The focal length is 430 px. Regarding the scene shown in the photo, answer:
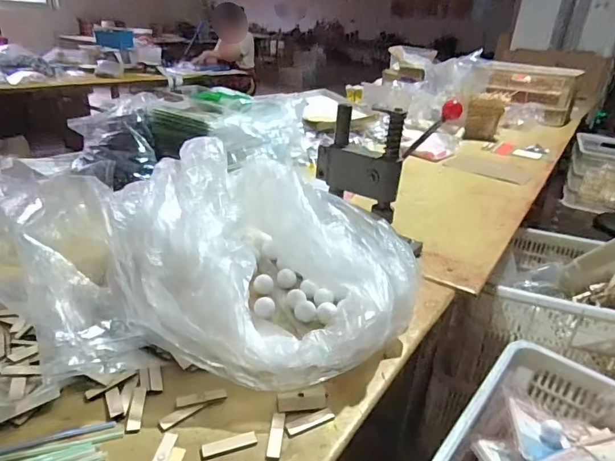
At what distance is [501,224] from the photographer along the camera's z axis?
3.565ft

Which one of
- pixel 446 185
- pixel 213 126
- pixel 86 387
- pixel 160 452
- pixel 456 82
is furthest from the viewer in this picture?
pixel 456 82

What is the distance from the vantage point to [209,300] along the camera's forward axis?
55.8 cm

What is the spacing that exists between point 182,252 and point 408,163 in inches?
45.12

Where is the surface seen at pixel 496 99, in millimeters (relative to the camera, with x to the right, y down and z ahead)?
(809, -558, 1846)

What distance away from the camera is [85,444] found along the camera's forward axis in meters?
0.471

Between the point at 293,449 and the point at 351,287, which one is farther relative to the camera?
the point at 351,287

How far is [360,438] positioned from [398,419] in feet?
0.377

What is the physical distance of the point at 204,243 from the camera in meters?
0.595

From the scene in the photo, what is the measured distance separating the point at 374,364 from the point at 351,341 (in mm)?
93

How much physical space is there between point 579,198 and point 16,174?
252.1cm

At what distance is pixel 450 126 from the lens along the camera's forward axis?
1.866m

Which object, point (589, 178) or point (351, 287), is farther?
point (589, 178)

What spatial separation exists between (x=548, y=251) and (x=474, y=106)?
84.1 cm

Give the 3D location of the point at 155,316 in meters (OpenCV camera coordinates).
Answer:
(-0.197, 0.111, 0.559)

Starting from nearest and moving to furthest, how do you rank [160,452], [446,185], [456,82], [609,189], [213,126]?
1. [160,452]
2. [213,126]
3. [446,185]
4. [456,82]
5. [609,189]

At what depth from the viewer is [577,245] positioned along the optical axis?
1.295 metres

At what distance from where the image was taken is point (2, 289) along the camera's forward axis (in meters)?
0.532

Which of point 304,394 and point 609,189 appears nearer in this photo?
point 304,394

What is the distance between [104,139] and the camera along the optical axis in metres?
1.155

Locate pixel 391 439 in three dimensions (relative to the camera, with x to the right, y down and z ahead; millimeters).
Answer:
(223, 554, 1146)

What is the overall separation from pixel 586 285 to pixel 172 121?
1283 millimetres

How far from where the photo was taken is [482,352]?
1.134 m
